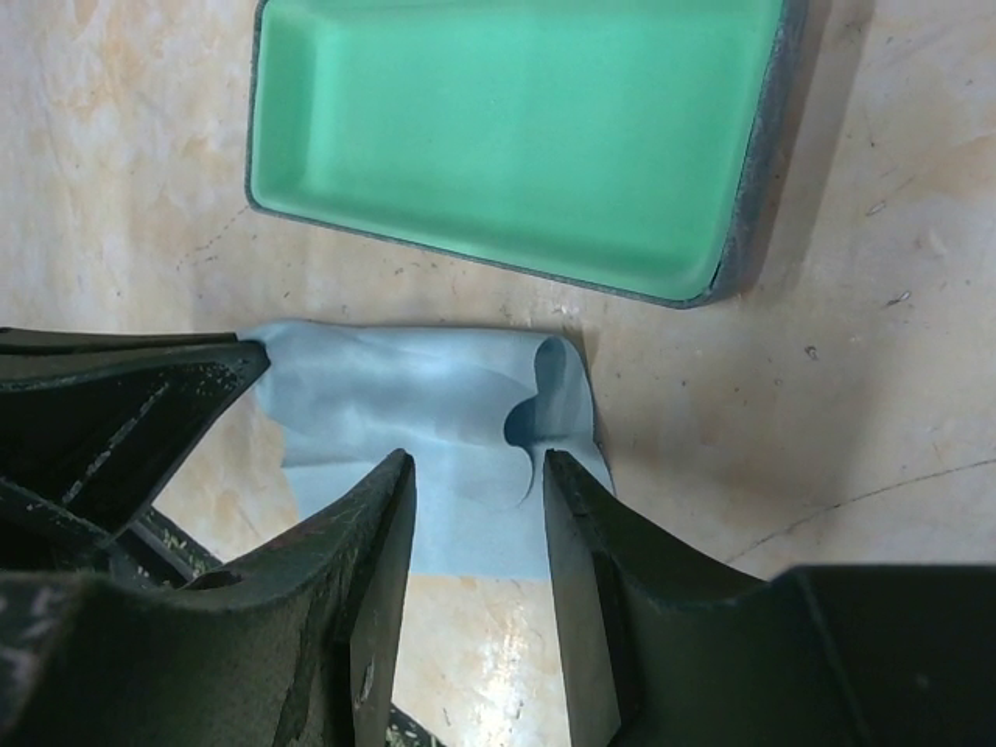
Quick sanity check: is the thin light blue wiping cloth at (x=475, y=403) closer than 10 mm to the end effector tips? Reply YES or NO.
NO
